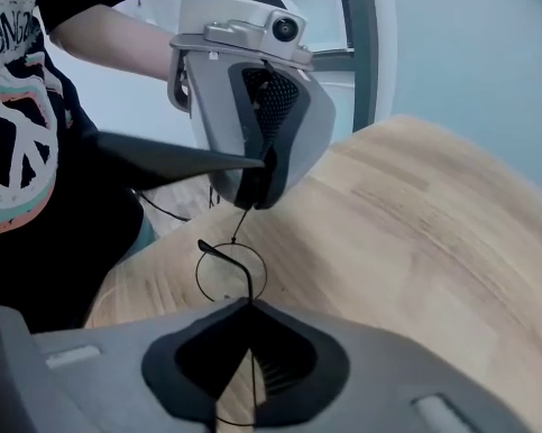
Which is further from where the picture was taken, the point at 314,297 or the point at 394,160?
the point at 394,160

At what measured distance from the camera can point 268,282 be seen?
0.13 m

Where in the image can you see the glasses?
[230,270]

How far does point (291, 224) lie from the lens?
0.17 m

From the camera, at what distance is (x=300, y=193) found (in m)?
0.20

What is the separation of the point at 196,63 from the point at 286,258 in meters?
0.17

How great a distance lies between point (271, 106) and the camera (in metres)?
0.11

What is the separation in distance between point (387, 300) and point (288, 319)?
0.09m

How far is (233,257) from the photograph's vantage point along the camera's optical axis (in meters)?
0.15

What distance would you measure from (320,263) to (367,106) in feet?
2.81

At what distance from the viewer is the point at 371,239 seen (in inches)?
5.71

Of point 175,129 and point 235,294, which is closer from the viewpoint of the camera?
point 235,294

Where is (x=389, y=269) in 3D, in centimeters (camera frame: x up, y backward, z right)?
(-4.2, -12.3, 9.7)

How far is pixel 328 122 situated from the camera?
0.344 feet

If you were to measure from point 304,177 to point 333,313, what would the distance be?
0.538ft

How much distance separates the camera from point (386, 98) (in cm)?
64.9

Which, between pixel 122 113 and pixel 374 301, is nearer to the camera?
pixel 374 301

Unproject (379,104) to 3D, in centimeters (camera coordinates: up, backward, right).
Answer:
(53.6, -68.9, 54.7)
